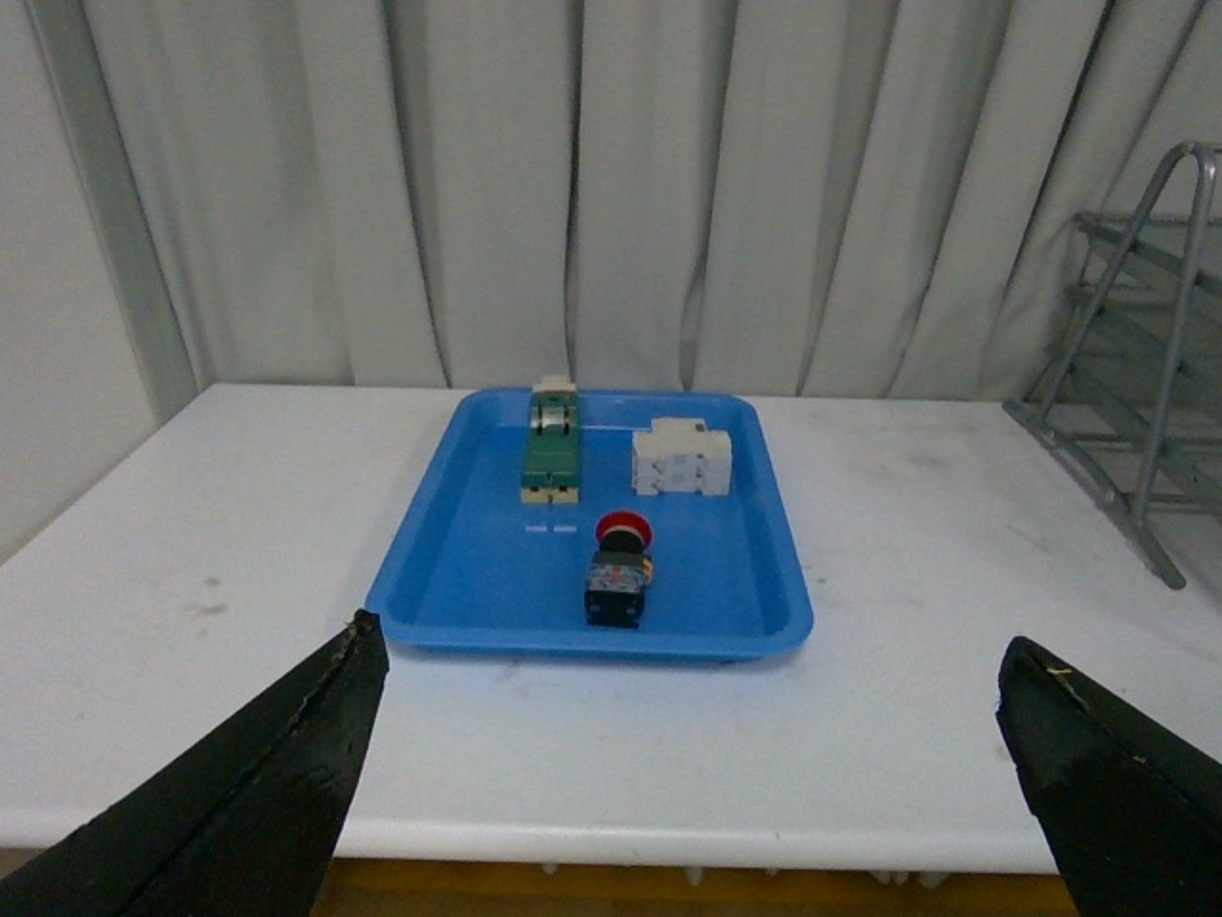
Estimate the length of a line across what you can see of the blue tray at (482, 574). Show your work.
Real size ≈ 26.3 cm
Edges: (406, 517), (790, 530)
Apparent size = √((790 − 406)² + (530 − 517)²) = 384 px
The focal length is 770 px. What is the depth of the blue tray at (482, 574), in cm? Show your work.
Depth = focal length × real size / apparent size = 770 × 26.3 / 384 = 52.7 cm
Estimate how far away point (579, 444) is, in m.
0.624
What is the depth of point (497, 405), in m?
0.699
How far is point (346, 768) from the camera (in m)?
0.089
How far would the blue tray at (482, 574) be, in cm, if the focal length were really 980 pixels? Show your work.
Depth = focal length × real size / apparent size = 980 × 26.3 / 384 = 67.1 cm
